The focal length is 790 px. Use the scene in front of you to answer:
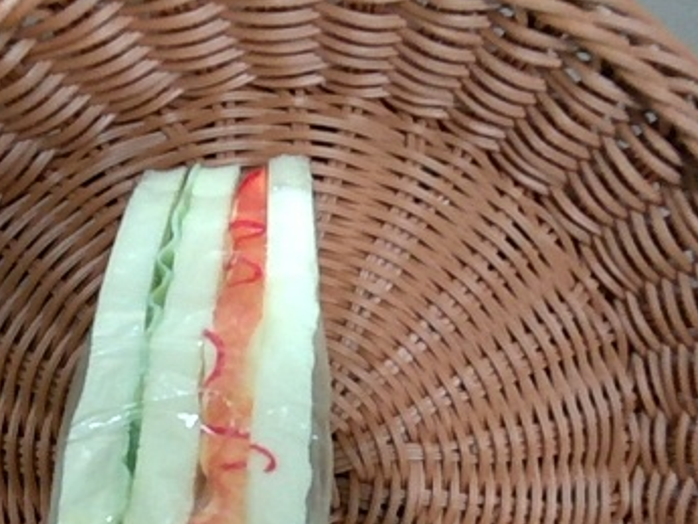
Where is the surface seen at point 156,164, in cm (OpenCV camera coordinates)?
(-5.4, -2.7, 22.2)

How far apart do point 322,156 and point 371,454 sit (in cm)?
8.8

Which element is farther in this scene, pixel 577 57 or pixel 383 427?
pixel 383 427

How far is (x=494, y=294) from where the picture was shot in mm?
232

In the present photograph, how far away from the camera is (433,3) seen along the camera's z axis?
0.194 meters

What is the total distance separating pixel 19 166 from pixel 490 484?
16.4 cm

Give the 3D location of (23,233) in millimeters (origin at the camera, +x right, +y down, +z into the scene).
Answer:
(-95, -8, 221)

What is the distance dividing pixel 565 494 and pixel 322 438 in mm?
101

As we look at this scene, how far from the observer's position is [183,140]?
22.3 centimetres

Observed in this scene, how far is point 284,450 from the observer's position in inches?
5.83

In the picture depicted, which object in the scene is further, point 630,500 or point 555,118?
point 630,500

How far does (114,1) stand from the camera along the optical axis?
187 mm

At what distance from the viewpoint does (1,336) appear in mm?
223

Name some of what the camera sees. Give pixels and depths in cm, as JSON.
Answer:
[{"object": "basket", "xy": [569, 298], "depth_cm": 23.4}, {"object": "sandwich", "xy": [195, 496], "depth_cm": 13.9}]

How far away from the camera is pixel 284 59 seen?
0.214 metres

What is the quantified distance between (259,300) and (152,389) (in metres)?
0.030

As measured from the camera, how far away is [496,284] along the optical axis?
0.231 m

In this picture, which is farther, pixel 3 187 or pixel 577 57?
pixel 3 187
